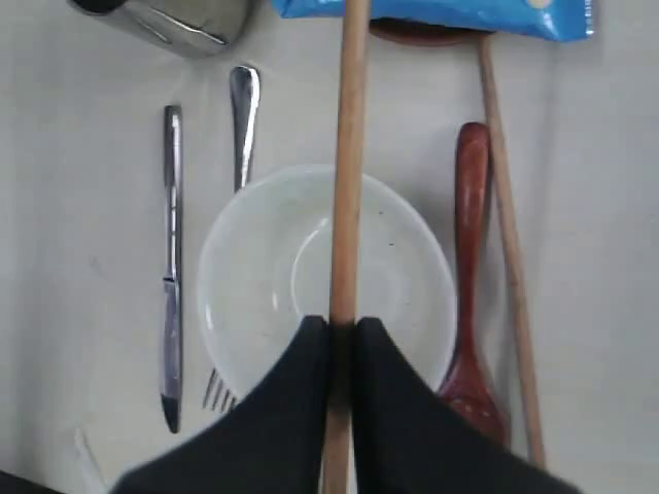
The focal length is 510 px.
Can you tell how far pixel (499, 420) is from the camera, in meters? 0.247 meters.
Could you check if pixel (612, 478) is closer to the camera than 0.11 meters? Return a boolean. False
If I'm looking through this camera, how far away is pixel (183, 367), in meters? 0.336 meters.
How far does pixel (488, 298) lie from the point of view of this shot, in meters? 0.255 meters.
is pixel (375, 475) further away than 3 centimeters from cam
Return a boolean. True
